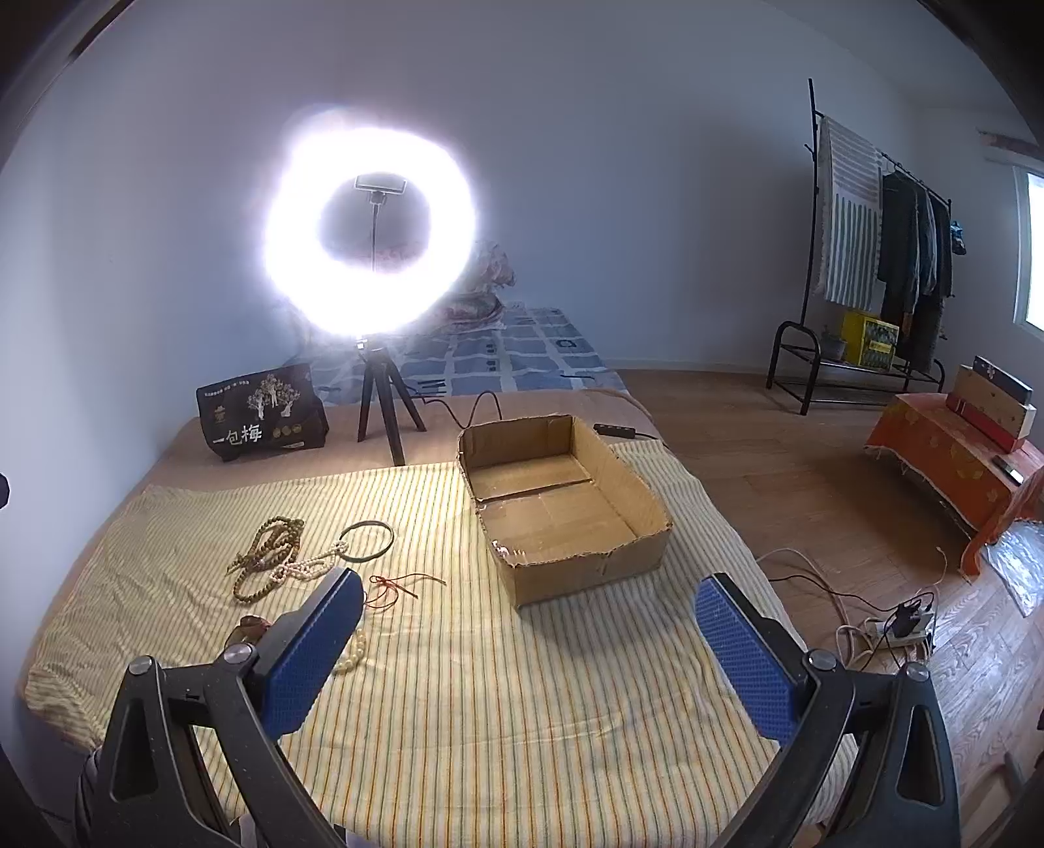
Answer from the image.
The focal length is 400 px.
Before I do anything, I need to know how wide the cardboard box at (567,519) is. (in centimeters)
18.5cm, roughly.
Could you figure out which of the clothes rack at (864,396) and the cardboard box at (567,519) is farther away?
The more distant is the clothes rack.
